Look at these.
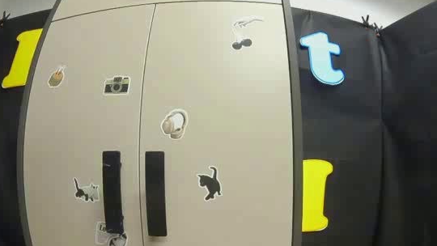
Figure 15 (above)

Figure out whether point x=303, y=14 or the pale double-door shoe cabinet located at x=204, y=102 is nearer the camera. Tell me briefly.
I'd say the pale double-door shoe cabinet located at x=204, y=102.
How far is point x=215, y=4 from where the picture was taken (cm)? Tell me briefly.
That's 43.7 cm.
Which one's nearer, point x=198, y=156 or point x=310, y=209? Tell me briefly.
I'd say point x=198, y=156.
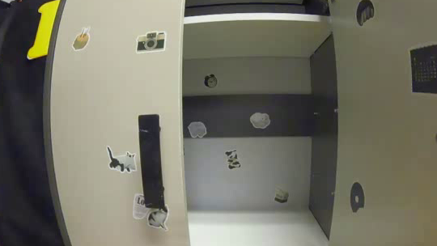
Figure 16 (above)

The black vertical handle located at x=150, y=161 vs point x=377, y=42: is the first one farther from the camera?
Yes
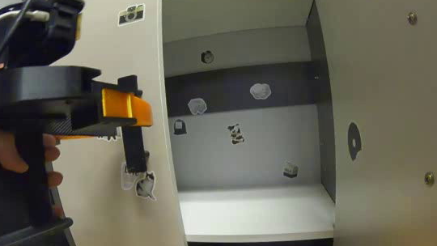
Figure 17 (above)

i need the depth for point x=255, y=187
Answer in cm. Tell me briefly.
The depth is 58.5 cm.
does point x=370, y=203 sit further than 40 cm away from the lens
No
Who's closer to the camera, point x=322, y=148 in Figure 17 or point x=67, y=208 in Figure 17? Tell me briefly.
It looks like point x=67, y=208 in Figure 17 is nearer.
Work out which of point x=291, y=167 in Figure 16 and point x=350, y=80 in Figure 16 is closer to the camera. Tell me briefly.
point x=350, y=80 in Figure 16
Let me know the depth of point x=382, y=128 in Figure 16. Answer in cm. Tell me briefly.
About 21.6 cm.
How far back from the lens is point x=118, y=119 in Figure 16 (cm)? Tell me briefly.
Its depth is about 35.1 cm.
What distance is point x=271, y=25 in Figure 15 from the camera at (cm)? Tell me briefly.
Approximately 42.3 cm.
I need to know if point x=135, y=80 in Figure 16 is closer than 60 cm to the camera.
Yes
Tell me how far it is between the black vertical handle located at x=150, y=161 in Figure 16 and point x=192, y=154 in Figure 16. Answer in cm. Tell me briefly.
32.4 cm
